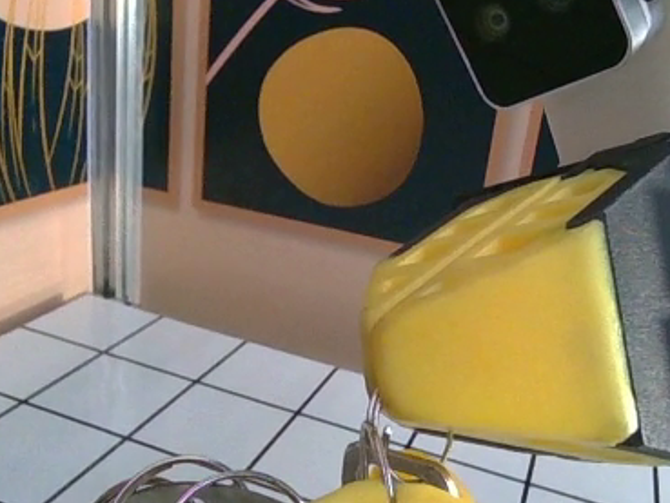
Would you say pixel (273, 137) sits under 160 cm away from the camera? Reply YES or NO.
YES
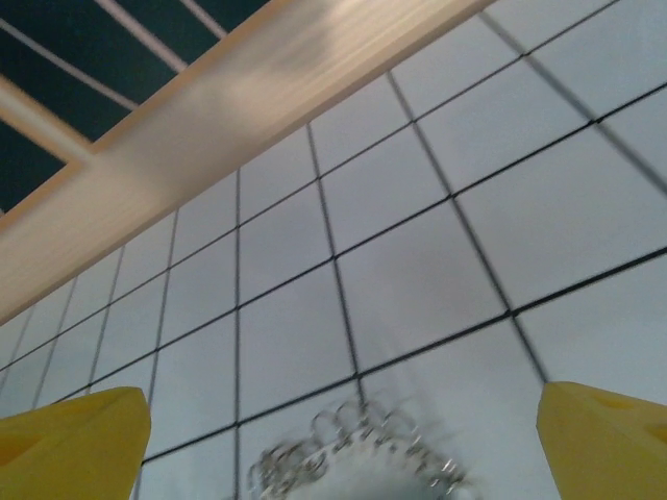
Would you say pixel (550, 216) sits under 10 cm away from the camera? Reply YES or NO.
NO
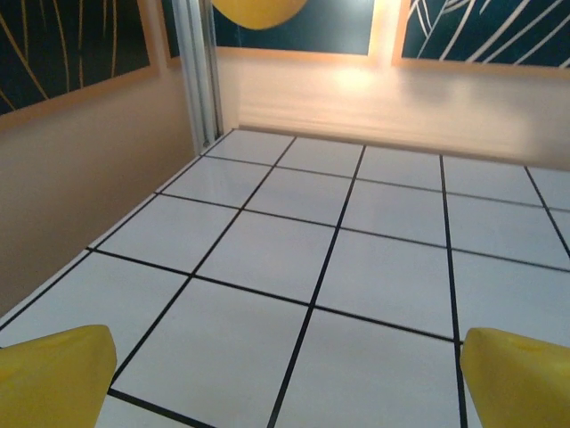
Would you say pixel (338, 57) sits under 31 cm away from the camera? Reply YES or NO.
NO
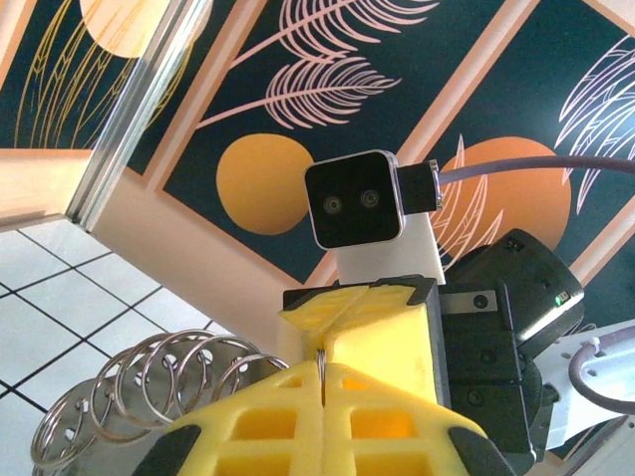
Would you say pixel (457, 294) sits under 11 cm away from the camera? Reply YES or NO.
NO
